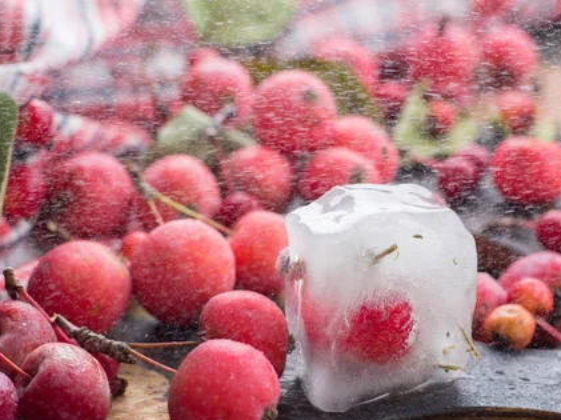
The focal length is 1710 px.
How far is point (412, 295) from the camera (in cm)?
38.5
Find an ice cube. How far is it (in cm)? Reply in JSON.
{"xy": [377, 291], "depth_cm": 38.0}
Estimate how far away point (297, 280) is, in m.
0.387
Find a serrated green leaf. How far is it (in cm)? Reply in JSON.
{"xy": [331, 78], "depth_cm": 50.8}
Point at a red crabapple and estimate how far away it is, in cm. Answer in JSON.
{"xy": [224, 398], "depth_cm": 35.6}
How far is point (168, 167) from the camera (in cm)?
46.5
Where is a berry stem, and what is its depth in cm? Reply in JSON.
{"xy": [105, 344], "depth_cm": 36.7}
